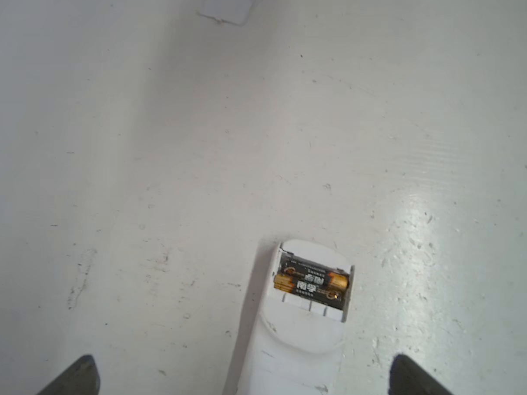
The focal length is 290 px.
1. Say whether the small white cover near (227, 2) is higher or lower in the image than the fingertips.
In the image, the small white cover near (227, 2) appears higher than the fingertips.
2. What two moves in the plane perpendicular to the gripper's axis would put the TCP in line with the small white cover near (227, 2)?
To center the small white cover near (227, 2) on the tool axis, the gripper moves 5 mm to the left and 122 mm up.
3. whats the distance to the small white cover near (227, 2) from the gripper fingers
The gap from the gripper tips to the small white cover near (227, 2) is around 310 mm.
